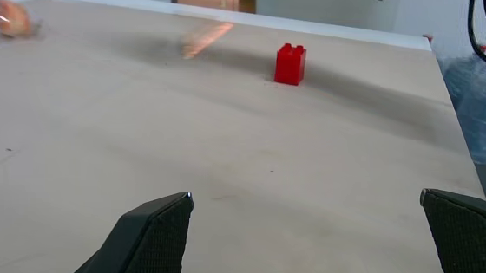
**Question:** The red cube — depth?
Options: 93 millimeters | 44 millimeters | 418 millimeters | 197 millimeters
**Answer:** 418 millimeters

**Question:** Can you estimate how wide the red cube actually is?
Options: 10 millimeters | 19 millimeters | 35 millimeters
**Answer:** 35 millimeters

